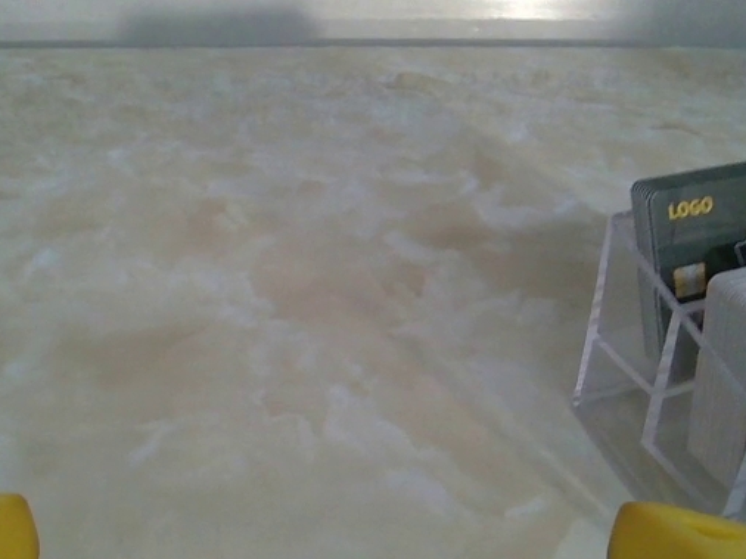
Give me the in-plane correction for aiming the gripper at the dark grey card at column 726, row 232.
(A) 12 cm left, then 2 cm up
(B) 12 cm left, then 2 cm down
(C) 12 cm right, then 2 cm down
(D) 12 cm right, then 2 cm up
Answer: D
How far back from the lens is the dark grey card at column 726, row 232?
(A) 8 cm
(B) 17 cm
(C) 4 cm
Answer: B
